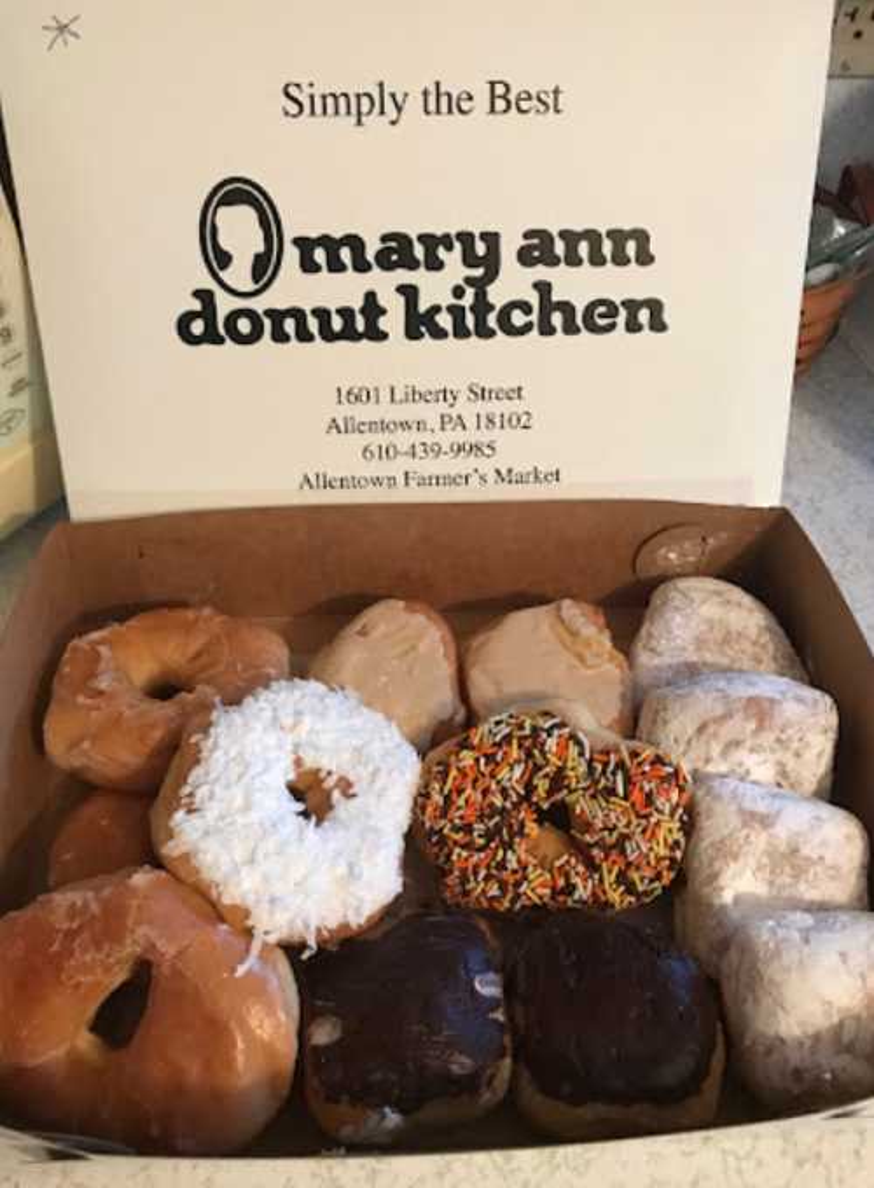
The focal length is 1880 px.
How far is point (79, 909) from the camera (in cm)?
59.8
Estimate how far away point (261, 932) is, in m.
0.605
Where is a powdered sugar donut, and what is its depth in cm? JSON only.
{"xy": [289, 813], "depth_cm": 63.0}
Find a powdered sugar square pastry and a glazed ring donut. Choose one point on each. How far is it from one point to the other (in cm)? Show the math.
Powdered sugar square pastry: pixel (763, 860), depth: about 62.9 cm
Glazed ring donut: pixel (549, 816), depth: about 66.4 cm
Gap in the image plane: about 7.0 cm
Depth gap = 66.4 - 62.9 = 3.5 cm
Total distance = sqrt(gap in the image plane^2 + depth gap^2) = sqrt(7.0^2 + 3.5^2) = 7.8 cm
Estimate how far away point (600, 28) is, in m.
0.651
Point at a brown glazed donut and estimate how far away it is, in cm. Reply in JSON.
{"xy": [151, 690], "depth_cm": 72.1}
